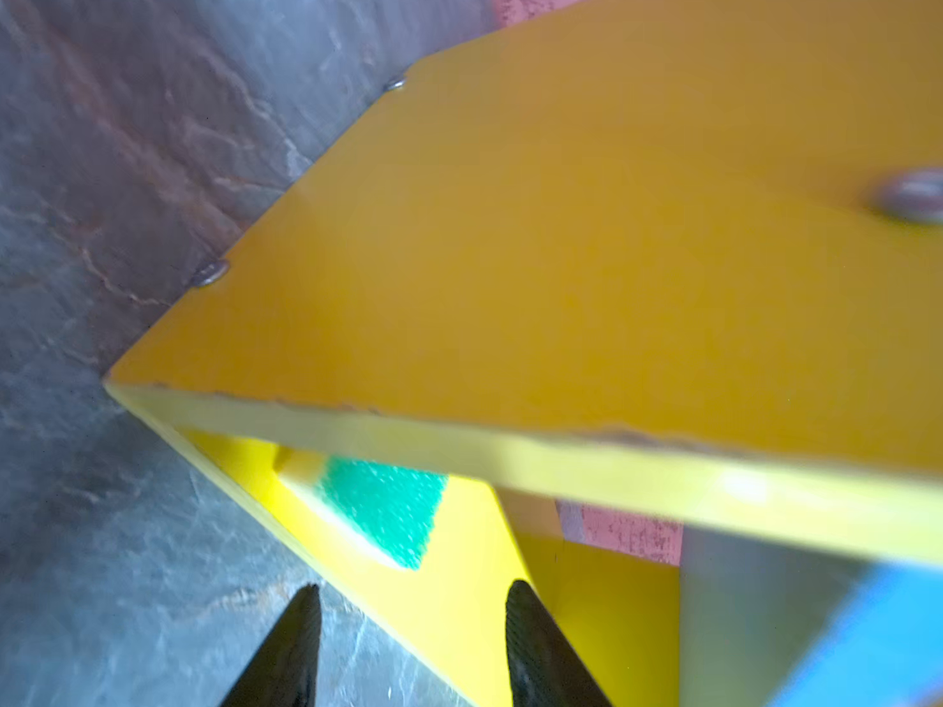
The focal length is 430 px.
<question>Compute the lateral displacement of the sponge from the center of the fingertips.</question>
<answer>12 mm to the left</answer>
<question>How far does the arm still need to advance before the fingertips are even with the sponge?
Options: 29 mm | 45 mm</question>
<answer>45 mm</answer>
